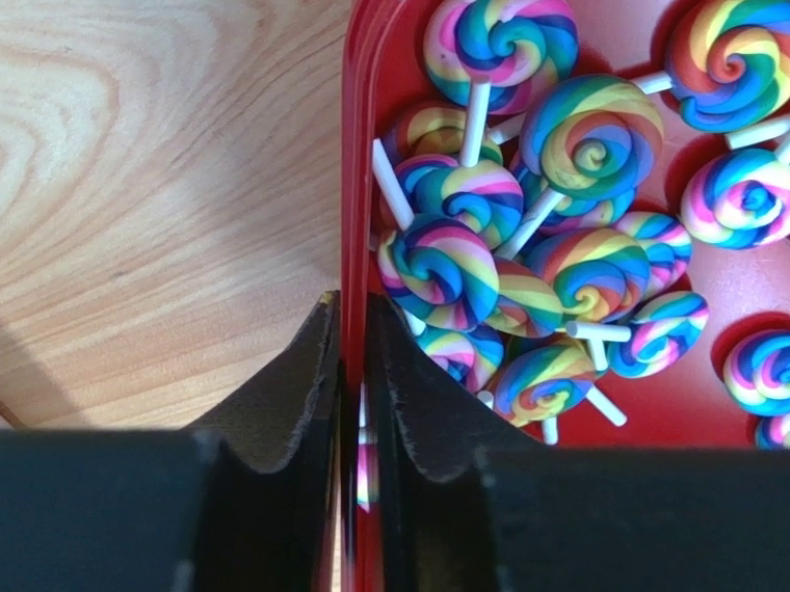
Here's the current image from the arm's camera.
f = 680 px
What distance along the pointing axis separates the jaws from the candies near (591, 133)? 0.015 meters
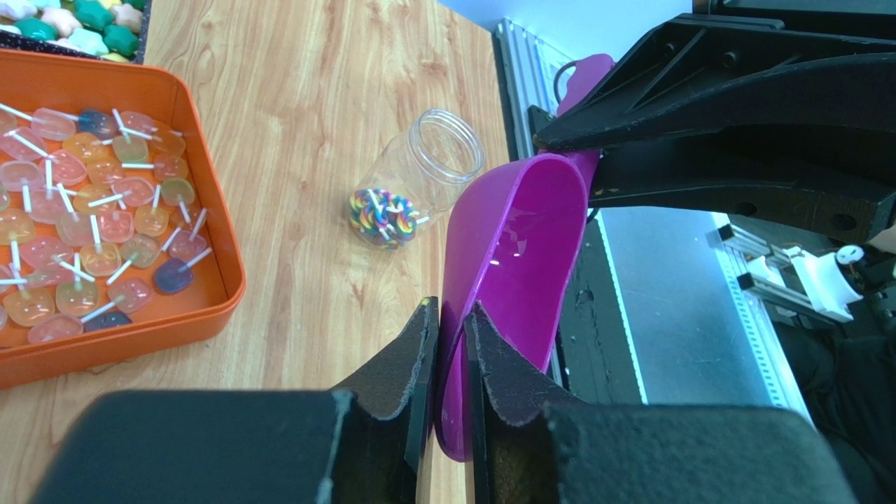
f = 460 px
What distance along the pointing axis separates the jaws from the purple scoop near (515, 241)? 0.052 meters
